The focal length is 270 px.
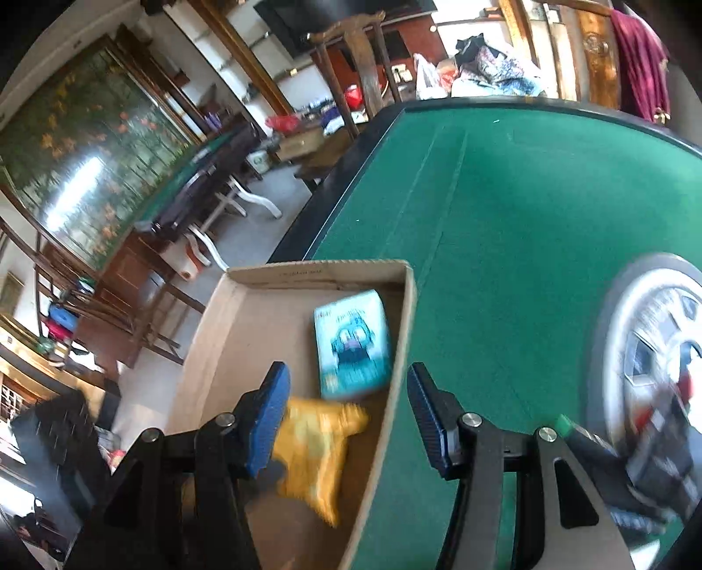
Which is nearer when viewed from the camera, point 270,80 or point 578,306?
point 578,306

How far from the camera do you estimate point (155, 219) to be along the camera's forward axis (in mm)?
1100

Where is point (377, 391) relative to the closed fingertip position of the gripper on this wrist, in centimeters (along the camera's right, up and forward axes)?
(1.8, -2.6, 4.2)

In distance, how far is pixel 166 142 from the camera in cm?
207.7

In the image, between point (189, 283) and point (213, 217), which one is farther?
point (189, 283)

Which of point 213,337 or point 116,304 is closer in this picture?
point 213,337

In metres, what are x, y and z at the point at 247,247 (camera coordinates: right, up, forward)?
(-0.756, 0.371, 1.915)

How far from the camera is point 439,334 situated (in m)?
0.189

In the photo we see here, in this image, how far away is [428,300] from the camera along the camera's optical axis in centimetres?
20.8

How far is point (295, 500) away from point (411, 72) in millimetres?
2233

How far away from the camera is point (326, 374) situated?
18.2cm

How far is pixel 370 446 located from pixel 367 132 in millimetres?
468

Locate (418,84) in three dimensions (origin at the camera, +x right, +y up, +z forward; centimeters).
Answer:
(43.2, 130.5, 124.2)

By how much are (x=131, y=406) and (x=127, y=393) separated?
0.854 ft

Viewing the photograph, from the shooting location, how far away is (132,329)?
123.1 centimetres

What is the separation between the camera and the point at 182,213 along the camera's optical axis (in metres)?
1.186

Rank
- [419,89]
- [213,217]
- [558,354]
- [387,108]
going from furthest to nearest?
1. [213,217]
2. [419,89]
3. [387,108]
4. [558,354]

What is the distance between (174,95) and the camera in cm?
190.6

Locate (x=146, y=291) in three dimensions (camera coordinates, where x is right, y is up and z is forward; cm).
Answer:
(-129.7, 3.2, 138.5)

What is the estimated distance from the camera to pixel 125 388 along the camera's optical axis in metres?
1.926

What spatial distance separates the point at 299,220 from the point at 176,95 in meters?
3.258

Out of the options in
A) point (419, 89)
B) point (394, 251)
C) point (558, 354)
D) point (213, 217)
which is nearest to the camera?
point (558, 354)

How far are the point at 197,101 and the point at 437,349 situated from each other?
3.524m

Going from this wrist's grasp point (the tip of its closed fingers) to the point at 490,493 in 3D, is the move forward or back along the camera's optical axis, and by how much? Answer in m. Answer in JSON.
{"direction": "back", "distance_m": 0.084}

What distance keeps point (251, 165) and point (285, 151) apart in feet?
1.614

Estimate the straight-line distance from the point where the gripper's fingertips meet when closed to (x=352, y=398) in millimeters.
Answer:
57

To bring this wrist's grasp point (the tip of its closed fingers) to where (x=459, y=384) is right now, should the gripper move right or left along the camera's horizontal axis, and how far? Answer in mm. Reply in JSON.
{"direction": "right", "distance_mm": 74}
